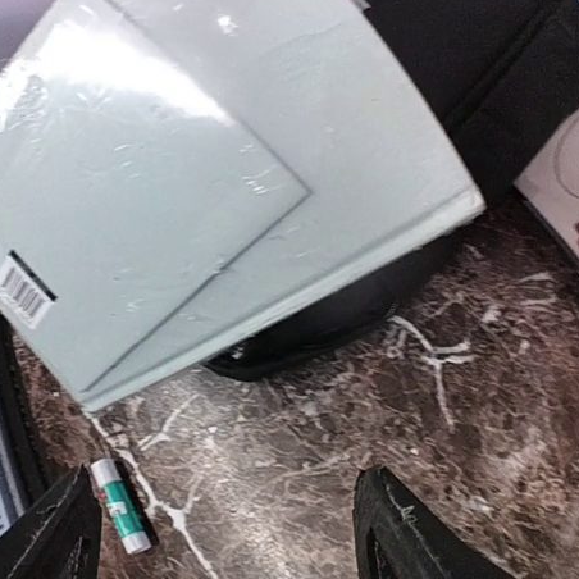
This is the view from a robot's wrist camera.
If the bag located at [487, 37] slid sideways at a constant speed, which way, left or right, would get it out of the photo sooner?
right
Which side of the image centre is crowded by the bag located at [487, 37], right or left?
right
